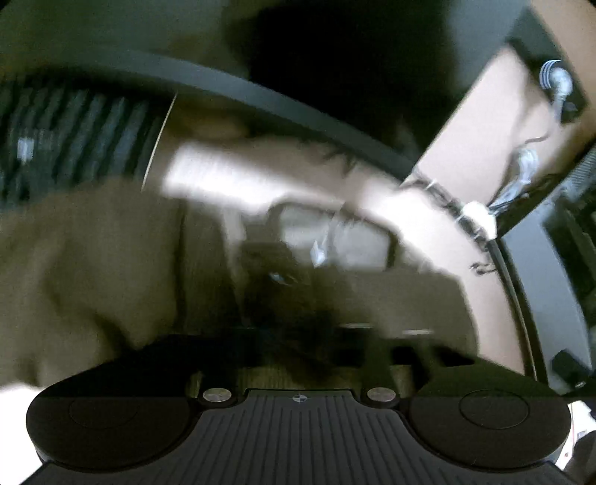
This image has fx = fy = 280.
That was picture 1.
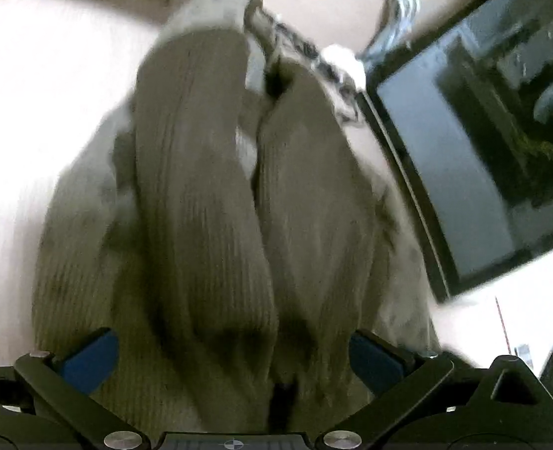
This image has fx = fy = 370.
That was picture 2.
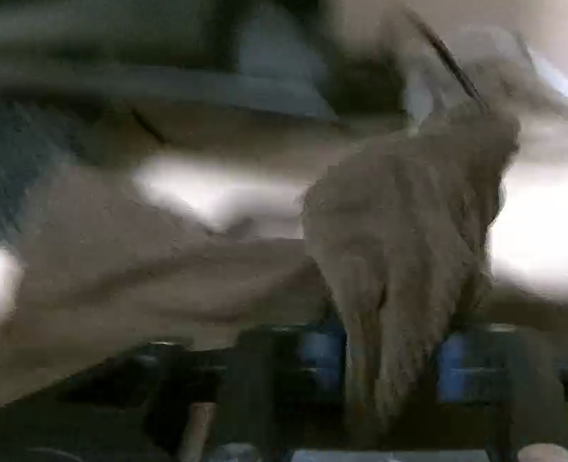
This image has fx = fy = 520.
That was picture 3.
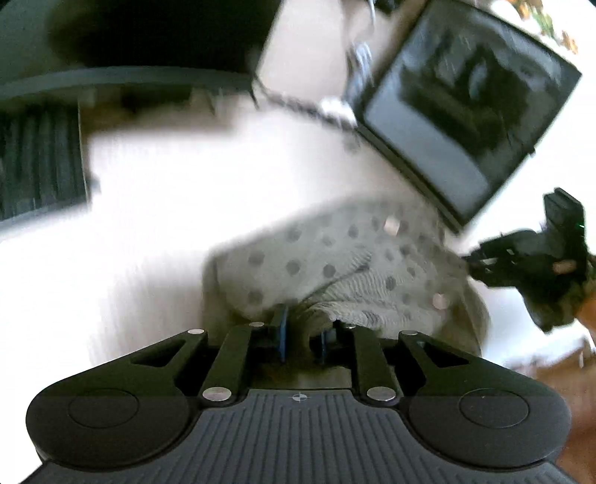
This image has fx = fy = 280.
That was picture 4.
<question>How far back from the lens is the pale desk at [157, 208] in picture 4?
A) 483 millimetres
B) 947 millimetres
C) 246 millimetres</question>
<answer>C)</answer>
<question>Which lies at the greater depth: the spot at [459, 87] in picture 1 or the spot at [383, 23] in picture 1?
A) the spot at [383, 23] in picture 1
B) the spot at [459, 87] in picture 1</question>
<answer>B)</answer>
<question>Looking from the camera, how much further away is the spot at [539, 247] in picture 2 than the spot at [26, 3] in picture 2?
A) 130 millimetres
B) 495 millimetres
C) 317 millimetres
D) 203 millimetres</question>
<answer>A)</answer>
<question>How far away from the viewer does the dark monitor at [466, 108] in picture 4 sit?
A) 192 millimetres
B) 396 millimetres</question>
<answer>B)</answer>
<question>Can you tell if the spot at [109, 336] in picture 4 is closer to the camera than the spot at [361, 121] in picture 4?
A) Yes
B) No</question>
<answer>A)</answer>
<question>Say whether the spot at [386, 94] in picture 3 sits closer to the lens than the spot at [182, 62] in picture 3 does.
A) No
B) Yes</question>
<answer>A)</answer>
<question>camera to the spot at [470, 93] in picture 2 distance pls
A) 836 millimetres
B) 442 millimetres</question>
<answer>B)</answer>
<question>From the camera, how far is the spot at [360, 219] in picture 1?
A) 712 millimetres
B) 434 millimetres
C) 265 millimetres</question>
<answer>C)</answer>
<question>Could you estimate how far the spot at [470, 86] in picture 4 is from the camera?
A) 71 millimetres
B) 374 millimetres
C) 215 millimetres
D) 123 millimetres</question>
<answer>B)</answer>
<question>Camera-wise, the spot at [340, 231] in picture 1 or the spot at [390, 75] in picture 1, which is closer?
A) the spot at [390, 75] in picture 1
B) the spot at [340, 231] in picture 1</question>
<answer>A)</answer>
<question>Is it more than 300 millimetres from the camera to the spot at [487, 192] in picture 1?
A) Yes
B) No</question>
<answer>A)</answer>
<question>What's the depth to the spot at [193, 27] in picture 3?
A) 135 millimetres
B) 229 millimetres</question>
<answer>B)</answer>
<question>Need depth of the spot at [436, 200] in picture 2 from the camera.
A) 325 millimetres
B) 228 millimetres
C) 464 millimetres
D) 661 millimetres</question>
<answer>C)</answer>
